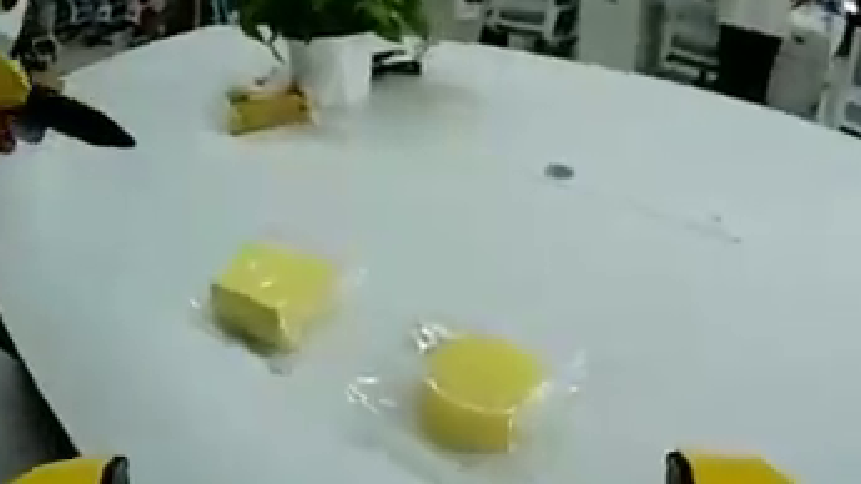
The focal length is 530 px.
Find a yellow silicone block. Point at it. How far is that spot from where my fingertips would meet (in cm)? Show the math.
Where the fingertips would meet: pixel (439, 446), depth: about 12.8 cm
Yellow silicone block: pixel (477, 387), depth: about 32.1 cm
Ahead = object depth - fingertip depth = 32.1 - 12.8 = 19.3 cm
Right of the fingertips: about 4.1 cm
Down from the fingertips: about 4.4 cm
Total distance = sqrt(ahead^2 + right^2 + down^2) = sqrt(19.3^2 + 4.1^2 + 4.4^2) = 20.2 cm
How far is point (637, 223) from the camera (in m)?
0.539
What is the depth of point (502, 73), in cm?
104.2
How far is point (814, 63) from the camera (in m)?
2.092
